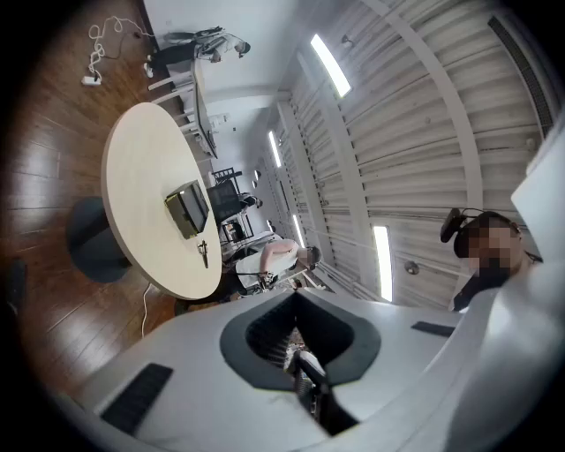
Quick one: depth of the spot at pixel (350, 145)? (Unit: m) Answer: 2.023
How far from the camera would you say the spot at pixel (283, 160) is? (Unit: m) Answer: 4.023
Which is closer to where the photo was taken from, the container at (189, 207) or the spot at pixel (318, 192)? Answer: container at (189, 207)
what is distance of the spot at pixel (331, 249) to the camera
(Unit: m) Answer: 3.915
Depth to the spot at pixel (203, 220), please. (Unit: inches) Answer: 24.5
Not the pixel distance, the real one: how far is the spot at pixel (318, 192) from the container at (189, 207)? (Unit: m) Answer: 3.398
